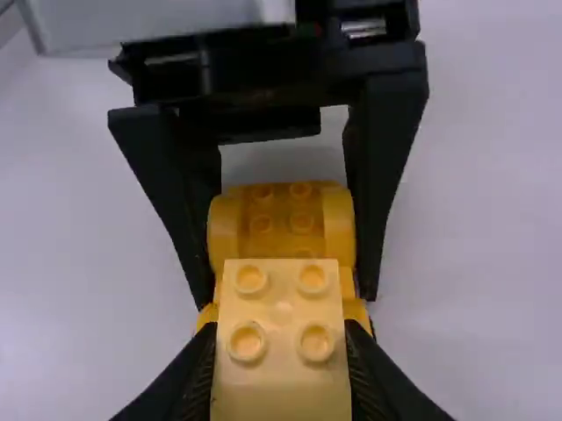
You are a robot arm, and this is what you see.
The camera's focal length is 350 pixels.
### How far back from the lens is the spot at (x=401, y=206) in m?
0.17 m

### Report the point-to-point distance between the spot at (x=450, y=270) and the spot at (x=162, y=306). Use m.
0.13 m

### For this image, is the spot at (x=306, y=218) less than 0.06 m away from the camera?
No

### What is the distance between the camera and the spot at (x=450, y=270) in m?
0.15 m

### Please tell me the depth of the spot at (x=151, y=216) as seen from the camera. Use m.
0.18 m

